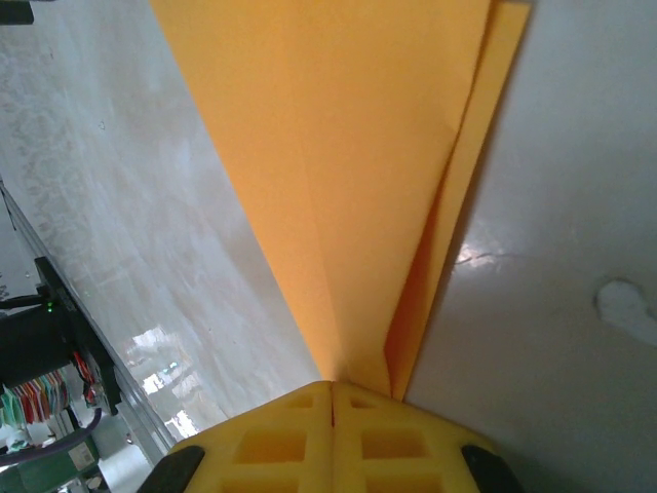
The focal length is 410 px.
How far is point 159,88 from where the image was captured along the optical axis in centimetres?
11.4

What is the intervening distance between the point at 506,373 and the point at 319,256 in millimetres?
40

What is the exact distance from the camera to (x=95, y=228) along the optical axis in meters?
0.22

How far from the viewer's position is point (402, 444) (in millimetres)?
71

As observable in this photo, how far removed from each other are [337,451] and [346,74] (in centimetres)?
5.9

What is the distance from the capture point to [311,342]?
0.10m

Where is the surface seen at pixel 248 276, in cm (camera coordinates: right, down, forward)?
(-2.2, 0.7, 10.9)

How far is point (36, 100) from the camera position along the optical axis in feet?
0.77

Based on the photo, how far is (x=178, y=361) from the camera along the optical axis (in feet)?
0.60

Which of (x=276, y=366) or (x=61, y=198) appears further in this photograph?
(x=61, y=198)

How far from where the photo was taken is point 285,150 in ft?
0.26

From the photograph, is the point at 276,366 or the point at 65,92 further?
the point at 65,92

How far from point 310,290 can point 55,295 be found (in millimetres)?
399

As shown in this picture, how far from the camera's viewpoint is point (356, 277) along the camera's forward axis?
0.253 feet

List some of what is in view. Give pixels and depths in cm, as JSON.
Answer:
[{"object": "wedge", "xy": [349, 185], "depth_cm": 7.0}]

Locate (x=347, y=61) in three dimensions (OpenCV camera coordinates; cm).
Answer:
(0.3, -2.9, 6.2)

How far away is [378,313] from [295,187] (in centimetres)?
3.0

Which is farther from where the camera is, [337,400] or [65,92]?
[65,92]
